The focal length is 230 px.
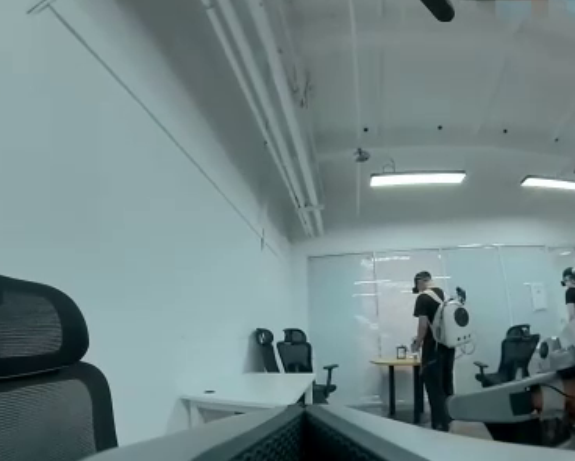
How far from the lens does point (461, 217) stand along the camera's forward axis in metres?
3.742

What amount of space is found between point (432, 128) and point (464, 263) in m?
2.245

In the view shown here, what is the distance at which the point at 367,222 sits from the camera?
4.085 metres

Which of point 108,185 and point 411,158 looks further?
point 411,158

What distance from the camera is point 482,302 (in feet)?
9.994

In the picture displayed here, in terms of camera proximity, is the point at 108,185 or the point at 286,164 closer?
the point at 108,185

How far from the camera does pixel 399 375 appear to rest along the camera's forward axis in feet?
9.035

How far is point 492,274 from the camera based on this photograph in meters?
3.198

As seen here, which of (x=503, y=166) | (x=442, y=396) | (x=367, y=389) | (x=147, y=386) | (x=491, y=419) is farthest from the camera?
(x=503, y=166)

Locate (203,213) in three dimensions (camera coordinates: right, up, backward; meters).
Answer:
(-0.575, 0.132, -1.632)

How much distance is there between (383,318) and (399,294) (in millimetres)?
467

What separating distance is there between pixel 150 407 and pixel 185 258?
32.64 inches

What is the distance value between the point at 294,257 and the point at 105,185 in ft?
11.099

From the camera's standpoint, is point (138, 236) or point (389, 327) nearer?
point (138, 236)

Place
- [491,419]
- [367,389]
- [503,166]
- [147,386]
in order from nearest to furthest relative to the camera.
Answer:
1. [491,419]
2. [147,386]
3. [367,389]
4. [503,166]

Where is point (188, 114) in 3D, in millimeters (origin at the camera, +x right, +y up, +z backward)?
(-667, 810, -1562)

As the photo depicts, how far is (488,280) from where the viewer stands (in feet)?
10.421

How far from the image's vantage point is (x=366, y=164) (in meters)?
3.697

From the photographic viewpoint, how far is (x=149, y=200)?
3.717 ft

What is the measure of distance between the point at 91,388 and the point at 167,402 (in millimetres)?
780

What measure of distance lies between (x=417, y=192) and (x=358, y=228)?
53.16 inches

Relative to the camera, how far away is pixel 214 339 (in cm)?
146.4

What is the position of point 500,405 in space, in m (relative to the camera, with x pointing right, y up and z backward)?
(0.170, -0.126, -0.108)
